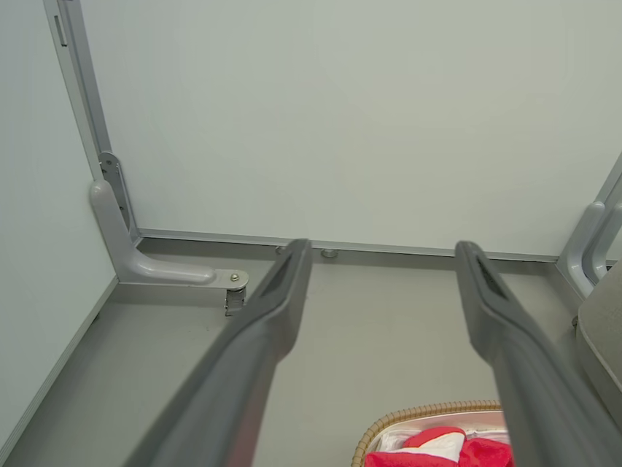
(1) how far away is the spot at column 462, row 161 from the camera in this shot
In inches, please.
Solution: 25.8in.
(2) Pick the nearer of the spot at column 434, row 306 and the spot at column 513, row 338.
Solution: Should be the spot at column 513, row 338.
(3) Tell me the distance between the camera and the spot at column 251, row 164. In inches, please.
Solution: Roughly 26.9in.
(4) How far is the spot at column 127, row 163 from where the picture was taken? In inches, please.
Solution: About 27.3in from the camera.
(5) What's the range from the camera to the spot at column 607, row 203? In inches, please.
Solution: Depth: 27.4in.
(6) Work out how far the spot at column 140, row 193 is from the spot at column 462, row 161. In inches, please.
Solution: Close to 24.4in.
(7) Let me check the distance from the spot at column 251, row 164 to the spot at column 127, row 163. In inches, please.
Solution: Looks like 8.5in.
(8) From the camera, how far is the spot at column 140, row 193? In inches, please.
Solution: Looks like 28.7in.
